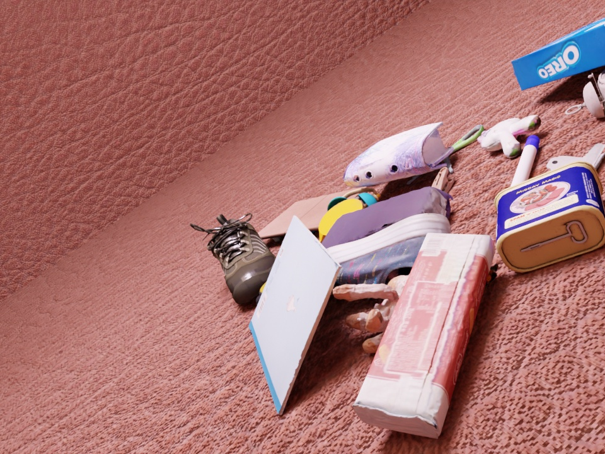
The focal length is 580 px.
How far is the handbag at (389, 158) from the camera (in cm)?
96.6
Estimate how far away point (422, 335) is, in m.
0.535
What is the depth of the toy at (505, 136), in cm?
89.5
